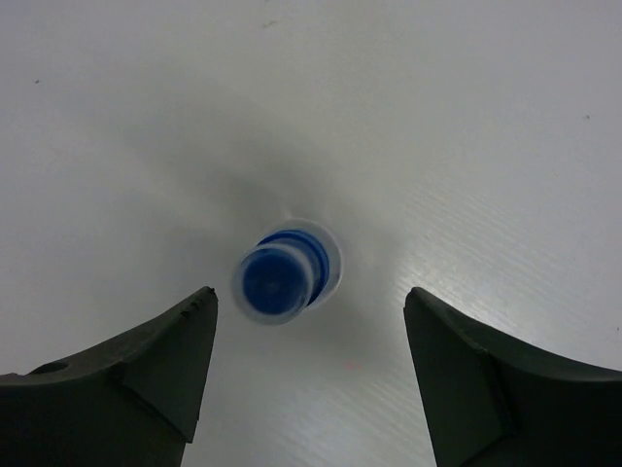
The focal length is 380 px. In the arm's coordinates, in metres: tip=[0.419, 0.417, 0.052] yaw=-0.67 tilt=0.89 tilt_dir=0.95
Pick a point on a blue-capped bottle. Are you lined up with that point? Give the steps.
Blue-capped bottle: pixel (293, 271)
Going straight down, the gripper lands at: (310, 296)
Error right in the image: about -0.002 m
Error up in the image: about 0.012 m
Image right, in the arm's axes = (cos(yaw), sin(yaw)) = (cos(-0.67), sin(-0.67)) = (0.784, -0.621)
Image up, in the arm's axes = (-sin(yaw), cos(yaw)) = (0.621, 0.784)
Move = error right * image right + error up * image up = -0.002 * (0.784, -0.621) + 0.012 * (0.621, 0.784) = (0.006, 0.011) m
New position = tip + move = (0.419, 0.417) + (0.006, 0.011) = (0.425, 0.428) m
Distance to move = sqrt(0.006^2 + 0.011^2) = 0.013 m
Lined up (within 0.02 m)? 0.013 < 0.02, so yes
